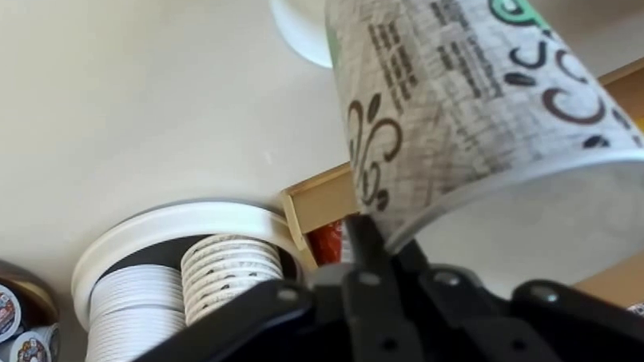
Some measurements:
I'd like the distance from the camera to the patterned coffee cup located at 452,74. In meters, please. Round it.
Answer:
approx. 0.16 m
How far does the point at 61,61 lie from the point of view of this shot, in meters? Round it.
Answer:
approx. 0.36 m
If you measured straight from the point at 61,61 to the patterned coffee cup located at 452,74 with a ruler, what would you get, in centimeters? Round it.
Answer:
approx. 29 cm
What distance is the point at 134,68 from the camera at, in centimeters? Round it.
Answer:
approx. 38 cm
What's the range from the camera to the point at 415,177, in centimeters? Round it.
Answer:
approx. 15 cm
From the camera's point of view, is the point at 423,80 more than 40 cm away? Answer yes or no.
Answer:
no
